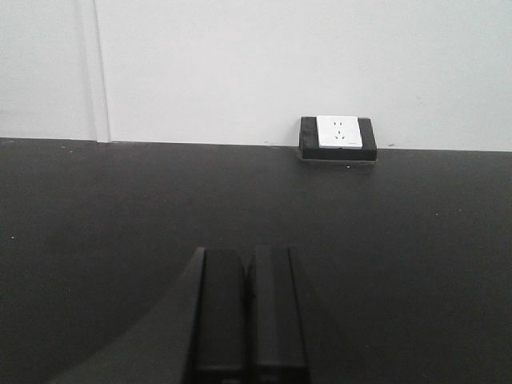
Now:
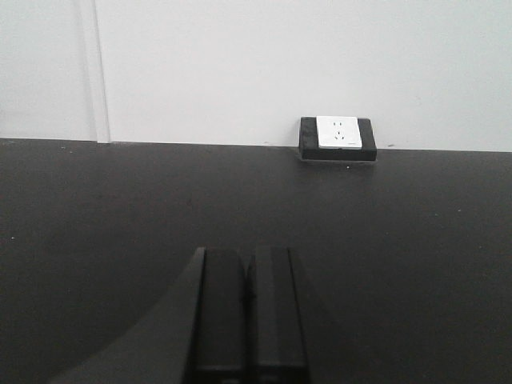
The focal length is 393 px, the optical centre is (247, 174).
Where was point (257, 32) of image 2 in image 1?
[257, 31]
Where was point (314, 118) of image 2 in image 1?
[314, 118]
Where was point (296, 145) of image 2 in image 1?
[296, 144]
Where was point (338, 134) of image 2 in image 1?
[338, 133]
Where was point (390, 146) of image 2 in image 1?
[390, 146]
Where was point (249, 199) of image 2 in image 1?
[249, 199]
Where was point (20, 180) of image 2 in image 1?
[20, 180]
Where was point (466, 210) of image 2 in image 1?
[466, 209]
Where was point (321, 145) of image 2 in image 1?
[321, 144]
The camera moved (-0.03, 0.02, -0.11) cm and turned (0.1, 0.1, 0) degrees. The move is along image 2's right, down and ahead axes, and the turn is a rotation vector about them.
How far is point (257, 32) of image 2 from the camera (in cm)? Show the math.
Match in image 1: (257, 31)
Lens distortion: small
Without the rotation = (257, 31) rotated by (-0.1, -0.1, 0) degrees = (256, 32)
Shift in x = 256 - 257 = -1 px, too small to triangulate
Estimated depth ≈ 77.1 cm
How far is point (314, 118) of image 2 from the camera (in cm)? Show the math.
Match in image 1: (314, 118)
Lens distortion: small
Without the rotation = (314, 118) rotated by (-0.1, -0.1, 0) degrees = (313, 119)
Shift in x = 313 - 314 = -1 px, too small to triangulate
Estimated depth ≈ 81.6 cm
